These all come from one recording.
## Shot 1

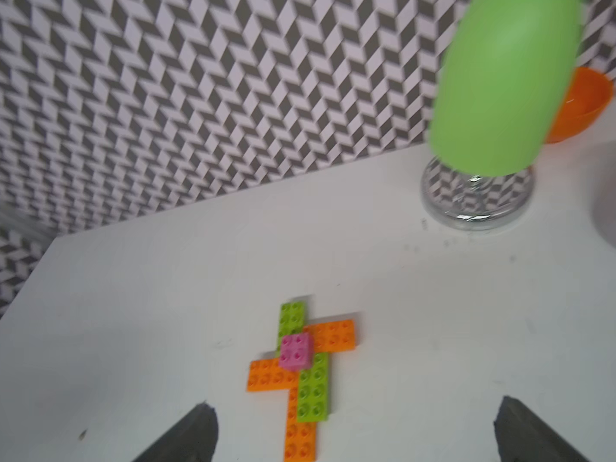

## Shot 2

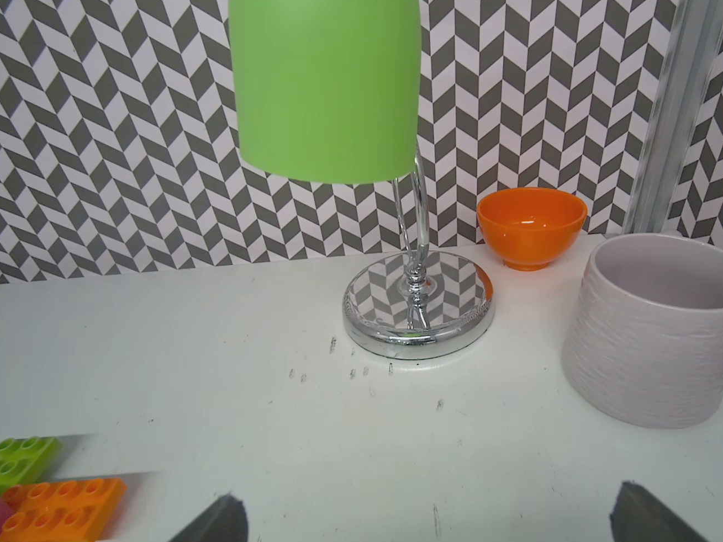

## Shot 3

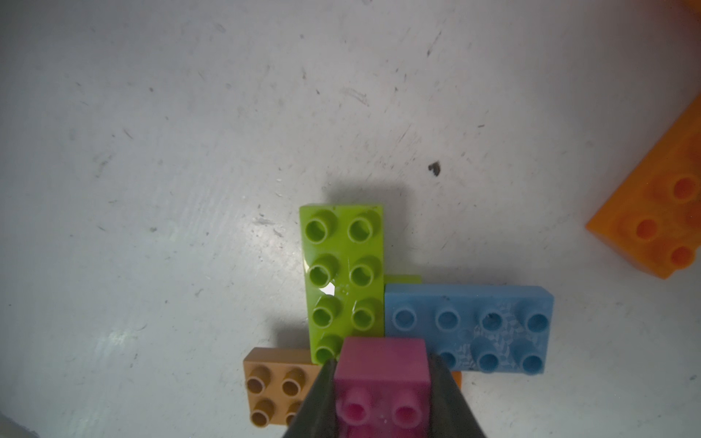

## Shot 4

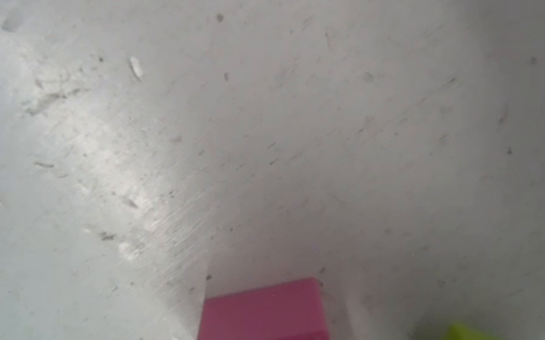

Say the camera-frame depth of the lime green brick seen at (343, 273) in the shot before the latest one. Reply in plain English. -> Roughly 9.0cm from the viewpoint.
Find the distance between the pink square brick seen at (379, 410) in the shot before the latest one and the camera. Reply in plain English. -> It's 7.9cm away.
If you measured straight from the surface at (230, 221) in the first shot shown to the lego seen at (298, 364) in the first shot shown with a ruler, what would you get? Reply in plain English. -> It's about 26.4cm.
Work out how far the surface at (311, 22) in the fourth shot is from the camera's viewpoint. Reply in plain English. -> 8.8cm, roughly.
